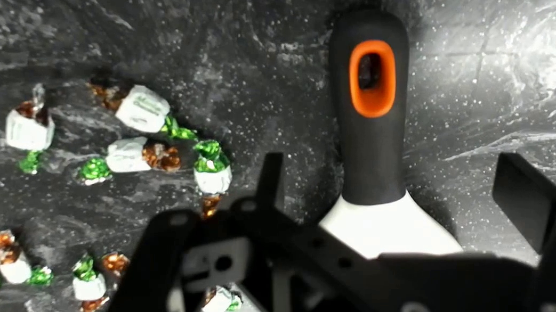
The width across the orange-lined hollow at (374, 98) works out to 0.8 inches.
The real-world width of the handle at (369, 38) is close to 1.3 inches.
The span of the orange-lined hollow at (374, 98) along its longest direction is 1.4 inches.
The straight-line distance between the handle at (369, 38) and the orange-lined hollow at (374, 98) is 1.2 inches.
